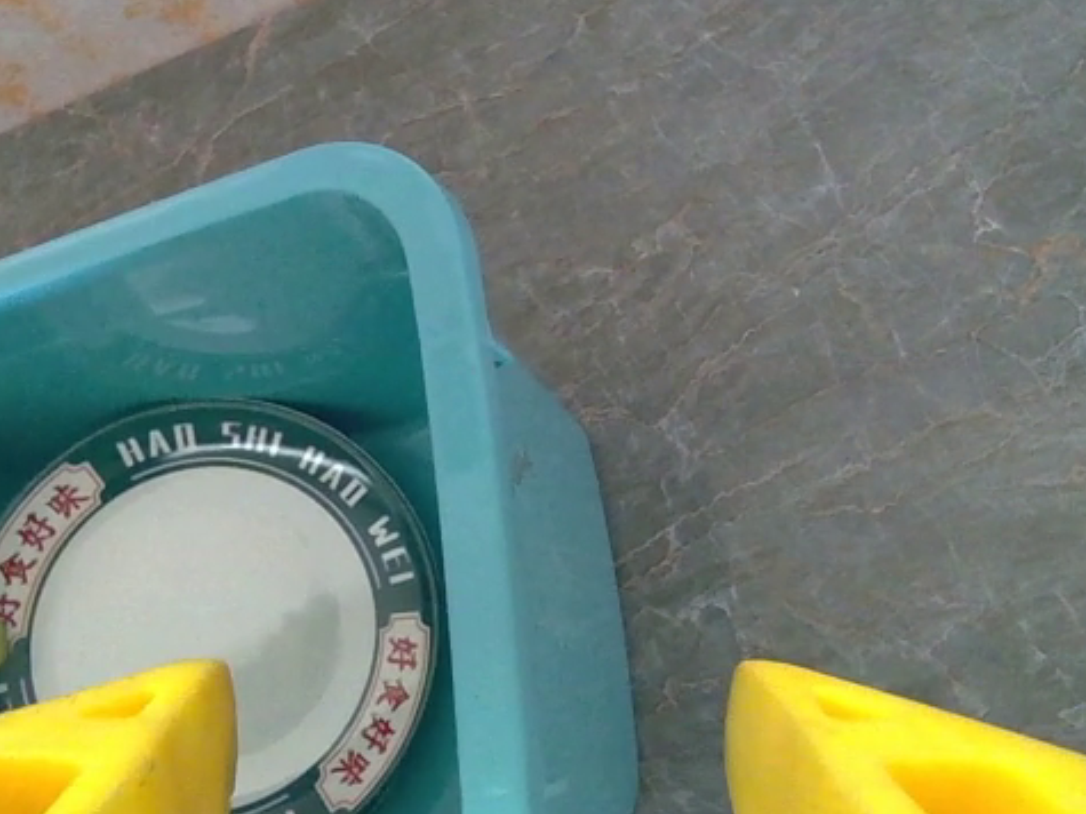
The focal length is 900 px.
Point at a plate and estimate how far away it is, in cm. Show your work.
Pixel: (229, 533)
Opposite edges: (27, 492), (410, 739)
Apparent size = sqrt((410 - 27)**2 + (739 - 492)**2) = 456 px
Real size ~ 18.9 cm
Distance = focal length * real size / apparent size = 900 * 18.9 / 456 = 37.3 cm
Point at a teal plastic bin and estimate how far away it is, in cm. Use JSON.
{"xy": [312, 282], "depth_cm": 27.8}
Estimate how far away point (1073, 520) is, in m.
0.301
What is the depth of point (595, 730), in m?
0.288
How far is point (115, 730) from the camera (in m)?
0.073
